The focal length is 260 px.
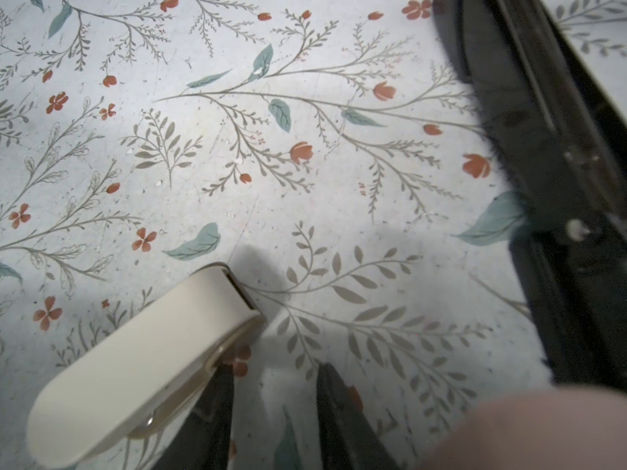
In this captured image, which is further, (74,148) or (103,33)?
(103,33)

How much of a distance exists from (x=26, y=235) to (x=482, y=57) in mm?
241

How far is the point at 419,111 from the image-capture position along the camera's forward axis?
0.450ft

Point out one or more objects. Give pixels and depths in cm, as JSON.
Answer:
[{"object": "small cream stapler", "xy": [141, 366], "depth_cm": 6.8}]

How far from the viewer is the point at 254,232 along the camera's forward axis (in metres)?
0.120

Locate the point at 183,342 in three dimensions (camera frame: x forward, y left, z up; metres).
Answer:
(0.072, 0.038, -0.029)

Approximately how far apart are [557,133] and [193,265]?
14.3 centimetres

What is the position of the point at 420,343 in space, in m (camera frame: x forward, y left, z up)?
(0.104, -0.038, -0.037)

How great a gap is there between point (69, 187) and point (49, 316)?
0.068 meters

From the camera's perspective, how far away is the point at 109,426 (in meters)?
0.062

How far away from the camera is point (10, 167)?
0.453 feet

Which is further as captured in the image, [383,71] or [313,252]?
[383,71]

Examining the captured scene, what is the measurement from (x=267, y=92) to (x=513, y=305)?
0.145 metres

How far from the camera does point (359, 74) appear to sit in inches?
5.79

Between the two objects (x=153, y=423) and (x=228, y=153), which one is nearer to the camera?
(x=153, y=423)

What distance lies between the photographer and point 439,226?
118 mm

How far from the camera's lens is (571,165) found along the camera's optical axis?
95 mm

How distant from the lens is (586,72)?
0.349 feet
